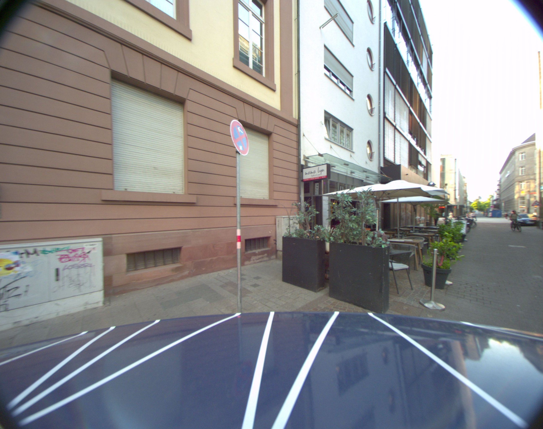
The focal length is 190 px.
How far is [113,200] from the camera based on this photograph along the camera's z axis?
3.40 meters

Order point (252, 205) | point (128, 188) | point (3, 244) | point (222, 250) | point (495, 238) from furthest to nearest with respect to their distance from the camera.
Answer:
point (495, 238) → point (252, 205) → point (222, 250) → point (128, 188) → point (3, 244)

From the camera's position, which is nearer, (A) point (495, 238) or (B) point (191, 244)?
(B) point (191, 244)

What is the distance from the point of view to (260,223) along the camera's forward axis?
5804 mm

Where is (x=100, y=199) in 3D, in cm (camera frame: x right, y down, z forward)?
(-298, -31, 331)

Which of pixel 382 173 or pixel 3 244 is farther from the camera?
pixel 382 173

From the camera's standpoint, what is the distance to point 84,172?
10.5 ft

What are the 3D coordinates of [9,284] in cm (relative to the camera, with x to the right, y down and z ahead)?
(-340, 87, 247)

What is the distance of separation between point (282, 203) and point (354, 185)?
18.8 feet

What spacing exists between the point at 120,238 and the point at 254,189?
345cm

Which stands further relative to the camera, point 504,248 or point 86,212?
point 504,248

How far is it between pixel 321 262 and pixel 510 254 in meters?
9.77

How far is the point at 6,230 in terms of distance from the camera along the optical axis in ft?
8.70

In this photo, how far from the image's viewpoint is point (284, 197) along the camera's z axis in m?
6.47

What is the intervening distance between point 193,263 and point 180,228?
0.86m

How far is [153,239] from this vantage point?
3876 mm

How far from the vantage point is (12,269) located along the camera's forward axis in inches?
97.7

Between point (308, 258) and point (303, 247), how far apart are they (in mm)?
223

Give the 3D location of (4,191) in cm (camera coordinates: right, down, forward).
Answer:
(-372, -35, 265)

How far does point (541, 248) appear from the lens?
9248mm

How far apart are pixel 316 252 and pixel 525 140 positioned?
7969 centimetres

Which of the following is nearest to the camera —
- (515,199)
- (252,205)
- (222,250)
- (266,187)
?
(222,250)

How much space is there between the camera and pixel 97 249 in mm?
3290
